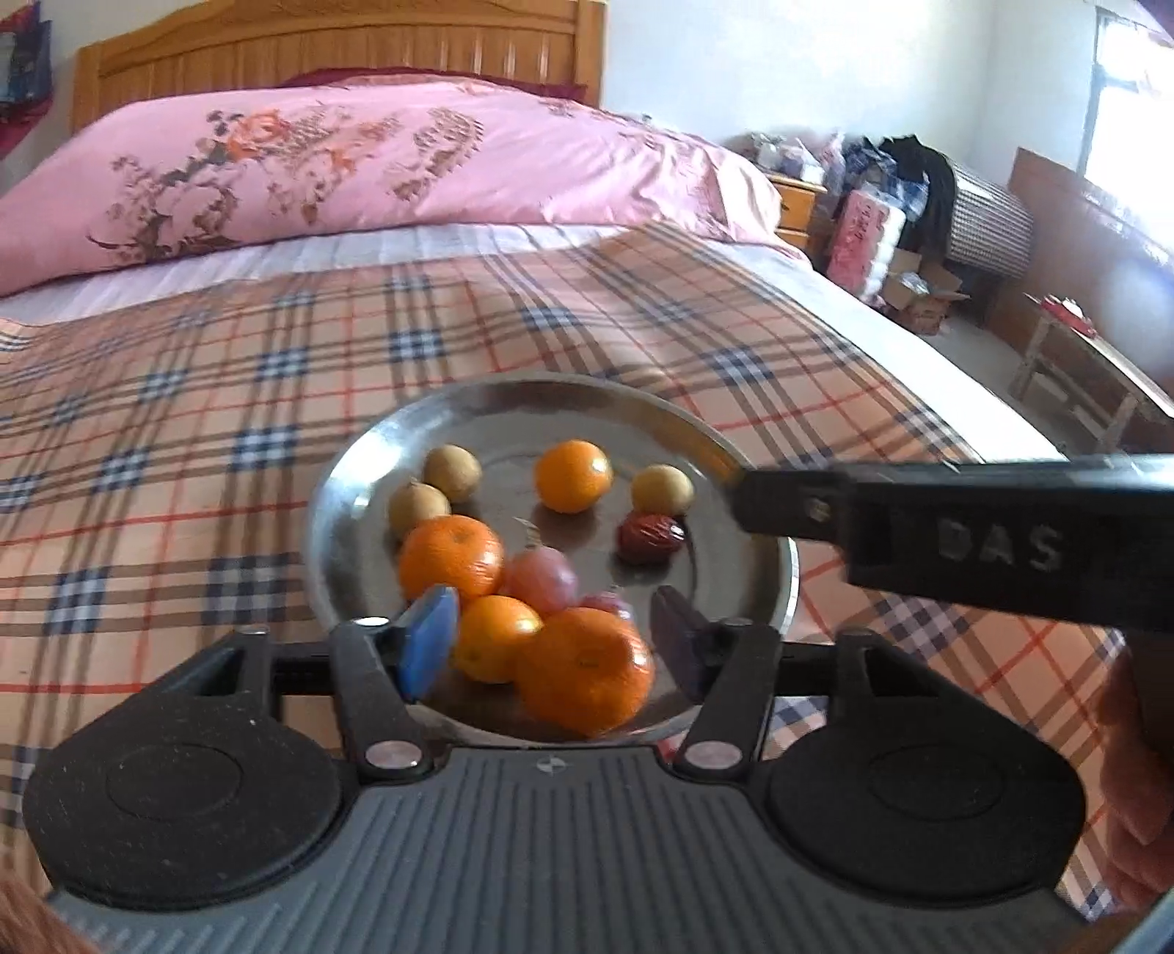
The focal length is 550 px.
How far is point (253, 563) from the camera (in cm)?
21.7
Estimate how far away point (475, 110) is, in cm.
78.1
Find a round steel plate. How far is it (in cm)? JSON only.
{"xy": [345, 514], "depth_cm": 22.8}
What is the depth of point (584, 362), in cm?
34.5
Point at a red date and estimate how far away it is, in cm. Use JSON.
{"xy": [650, 538], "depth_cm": 23.8}
